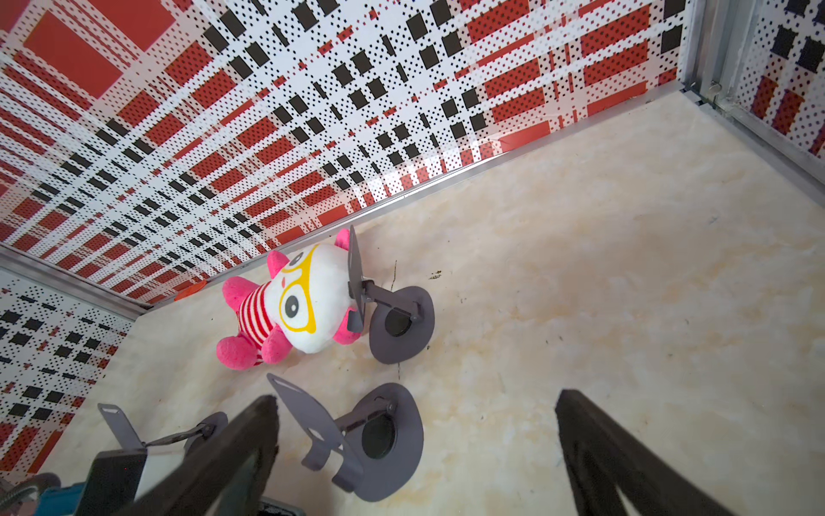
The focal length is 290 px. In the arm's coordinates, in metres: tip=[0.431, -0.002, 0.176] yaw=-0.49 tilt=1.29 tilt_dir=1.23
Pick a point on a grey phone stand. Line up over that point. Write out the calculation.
Grey phone stand: pixel (376, 436)
Spot straight below the gripper: (522, 490)
Error right in the picture ≈ -0.116 m
Error up in the picture ≈ 0.043 m
Picture right, in the arm's axes = (cos(yaw), sin(yaw)) = (cos(-0.49), sin(-0.49)) = (0.882, -0.471)
Picture up, in the arm's axes = (-sin(yaw), cos(yaw)) = (0.471, 0.882)
Move = error right × picture right + error up × picture up = -0.116 × (0.882, -0.471) + 0.043 × (0.471, 0.882) = (-0.082, 0.093) m
New position = tip + move = (0.431, -0.002) + (-0.082, 0.093) = (0.349, 0.091) m
Length of the move = √((-0.082)² + 0.093²) = 0.124 m
Lined up to begin with (within 0.02 m)? 0.124 ≥ 0.02, so no
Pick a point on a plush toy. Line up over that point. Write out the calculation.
Plush toy: pixel (293, 310)
Spot straight below the gripper: (522, 490)
Error right in the picture ≈ -0.185 m
Error up in the picture ≈ 0.146 m
Picture right, in the arm's axes = (cos(yaw), sin(yaw)) = (cos(-0.49), sin(-0.49)) = (0.882, -0.471)
Picture up, in the arm's axes = (-sin(yaw), cos(yaw)) = (0.471, 0.882)
Move = error right × picture right + error up × picture up = -0.185 × (0.882, -0.471) + 0.146 × (0.471, 0.882) = (-0.094, 0.216) m
New position = tip + move = (0.431, -0.002) + (-0.094, 0.216) = (0.337, 0.214) m
Length of the move = √((-0.094)² + 0.216²) = 0.236 m
Lined up to begin with (within 0.02 m)? 0.236 ≥ 0.02, so no
